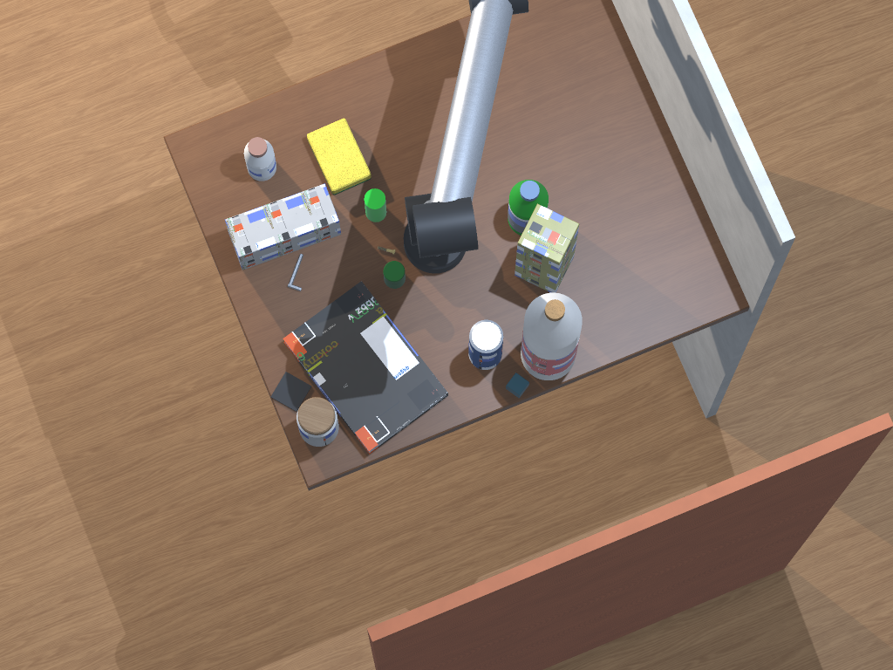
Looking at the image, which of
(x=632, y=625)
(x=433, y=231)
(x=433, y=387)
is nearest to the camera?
(x=433, y=231)

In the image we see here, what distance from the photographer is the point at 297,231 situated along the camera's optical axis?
4.745 m

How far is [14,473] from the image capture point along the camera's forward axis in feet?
18.527

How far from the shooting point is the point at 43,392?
18.638 feet

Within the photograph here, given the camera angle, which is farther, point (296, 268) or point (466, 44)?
point (296, 268)

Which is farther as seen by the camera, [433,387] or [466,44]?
[433,387]

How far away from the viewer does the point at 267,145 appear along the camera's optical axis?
15.623ft

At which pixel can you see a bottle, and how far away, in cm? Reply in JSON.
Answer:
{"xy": [260, 159], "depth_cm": 475.6}

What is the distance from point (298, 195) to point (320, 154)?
10.8cm

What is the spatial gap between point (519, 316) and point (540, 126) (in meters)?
0.316

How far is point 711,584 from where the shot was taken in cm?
531.8

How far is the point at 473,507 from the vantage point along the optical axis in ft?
18.479

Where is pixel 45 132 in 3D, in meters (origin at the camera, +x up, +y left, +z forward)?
(0.390, 0.771, 5.792)

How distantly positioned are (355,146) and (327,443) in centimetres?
48.4

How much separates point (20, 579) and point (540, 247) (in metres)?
1.486

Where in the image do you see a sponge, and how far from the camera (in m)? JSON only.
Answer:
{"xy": [338, 156], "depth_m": 4.834}

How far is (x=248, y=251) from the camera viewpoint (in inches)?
186.54

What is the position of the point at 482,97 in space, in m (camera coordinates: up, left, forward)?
(0.345, -0.053, 4.371)

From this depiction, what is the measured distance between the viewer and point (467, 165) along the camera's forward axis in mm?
4318
